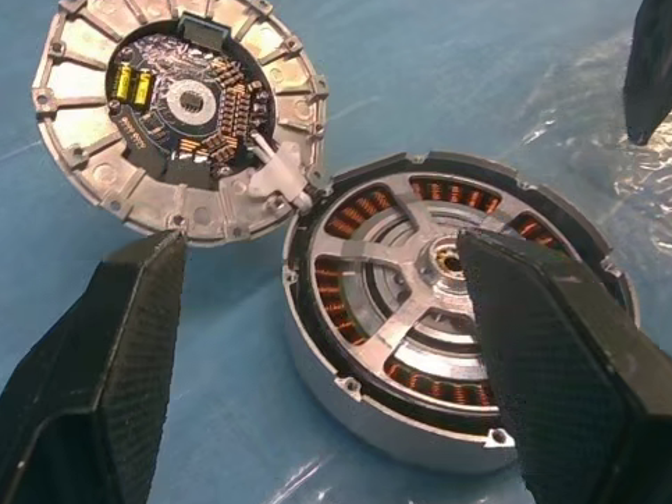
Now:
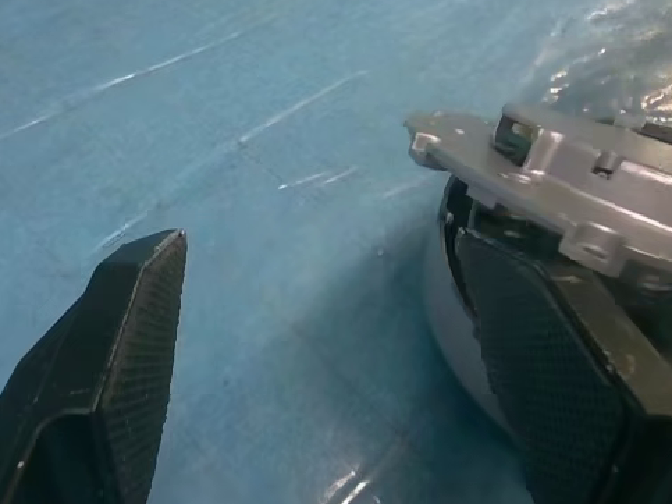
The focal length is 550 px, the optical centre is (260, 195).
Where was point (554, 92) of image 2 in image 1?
[543, 126]
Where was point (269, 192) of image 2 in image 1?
hidden
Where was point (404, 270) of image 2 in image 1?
hidden
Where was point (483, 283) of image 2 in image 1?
on the gripper
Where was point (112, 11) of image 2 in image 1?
hidden
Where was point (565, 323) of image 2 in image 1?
on the gripper
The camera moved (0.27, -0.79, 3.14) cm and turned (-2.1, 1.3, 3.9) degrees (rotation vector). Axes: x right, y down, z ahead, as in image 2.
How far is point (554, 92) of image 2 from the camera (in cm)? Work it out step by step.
Match in image 1: (543, 126)
Lens distortion: small
Corrected for the turn = (543, 126) rotated by (2.1, -1.3, -3.9) degrees = (523, 88)
Shift in x = 523 - 554 = -31 px
Pixels from centre = 523 - 260 = 263 px
Depth = (focal length * move right - pixels from centre * move ahead) / shift = (550 * 0.27 - 263 * 3.14) / (-31) = (148.5 - 825.82) / (-31) = -677.32 / (-31) = 21.8 cm
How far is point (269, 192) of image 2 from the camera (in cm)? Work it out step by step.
Match in image 1: hidden, so can't triangulate
Depth ~ 19.0 cm
